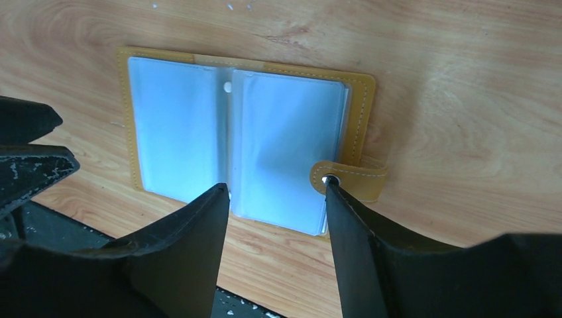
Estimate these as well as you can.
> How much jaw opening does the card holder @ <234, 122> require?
approximately 9.8 centimeters
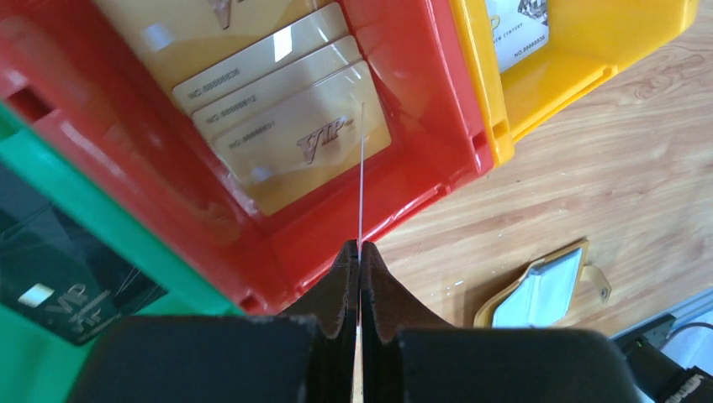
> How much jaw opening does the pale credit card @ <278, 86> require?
approximately 1.2 centimeters
